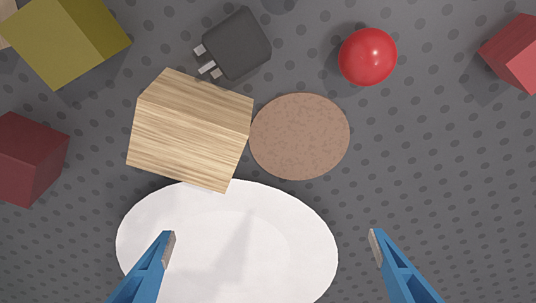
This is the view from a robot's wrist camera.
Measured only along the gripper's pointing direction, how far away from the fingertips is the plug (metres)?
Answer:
0.14
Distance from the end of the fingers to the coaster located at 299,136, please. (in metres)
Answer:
0.18
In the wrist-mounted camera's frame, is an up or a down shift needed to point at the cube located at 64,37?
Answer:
up
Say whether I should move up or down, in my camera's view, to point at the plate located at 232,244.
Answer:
down
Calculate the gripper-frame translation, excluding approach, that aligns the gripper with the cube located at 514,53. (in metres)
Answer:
0.17 to the right, 0.04 up
